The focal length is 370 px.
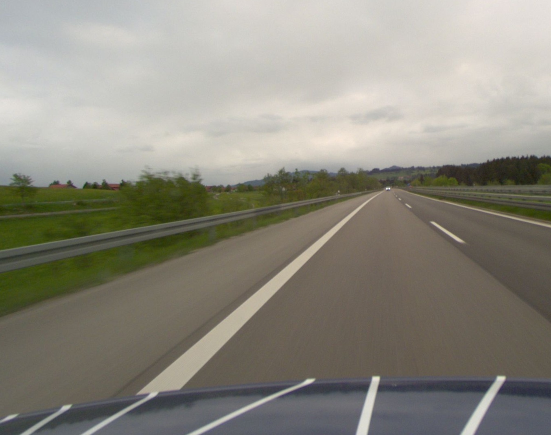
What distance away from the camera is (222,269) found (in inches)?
342

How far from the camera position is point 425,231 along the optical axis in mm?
12462

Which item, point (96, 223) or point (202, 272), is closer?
point (202, 272)

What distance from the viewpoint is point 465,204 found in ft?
84.3

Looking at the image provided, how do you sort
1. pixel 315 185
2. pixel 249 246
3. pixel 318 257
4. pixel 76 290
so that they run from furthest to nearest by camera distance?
pixel 315 185 → pixel 249 246 → pixel 318 257 → pixel 76 290

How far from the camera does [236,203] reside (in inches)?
1376

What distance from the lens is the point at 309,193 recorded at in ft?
205

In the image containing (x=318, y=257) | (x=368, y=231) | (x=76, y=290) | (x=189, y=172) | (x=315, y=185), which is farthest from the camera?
(x=315, y=185)

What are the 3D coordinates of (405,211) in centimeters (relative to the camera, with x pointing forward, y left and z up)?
(2257, -830, 34)

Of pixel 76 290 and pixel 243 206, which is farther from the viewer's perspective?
pixel 243 206

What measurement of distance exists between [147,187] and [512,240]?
68.5 feet

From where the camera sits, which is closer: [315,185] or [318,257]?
[318,257]

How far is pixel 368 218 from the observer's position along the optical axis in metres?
19.4

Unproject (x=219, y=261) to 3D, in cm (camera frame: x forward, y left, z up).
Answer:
(971, 121, -104)

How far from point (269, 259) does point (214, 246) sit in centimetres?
337

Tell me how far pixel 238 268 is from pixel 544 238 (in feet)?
28.2

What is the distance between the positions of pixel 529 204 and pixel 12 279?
17201 millimetres

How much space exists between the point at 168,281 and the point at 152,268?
152 centimetres

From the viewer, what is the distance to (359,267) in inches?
303

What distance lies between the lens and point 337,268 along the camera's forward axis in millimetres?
7830

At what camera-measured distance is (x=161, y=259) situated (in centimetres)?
1029

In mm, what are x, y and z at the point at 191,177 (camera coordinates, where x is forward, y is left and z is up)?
(28994, 5645, 2919)

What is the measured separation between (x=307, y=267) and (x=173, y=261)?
12.1 ft
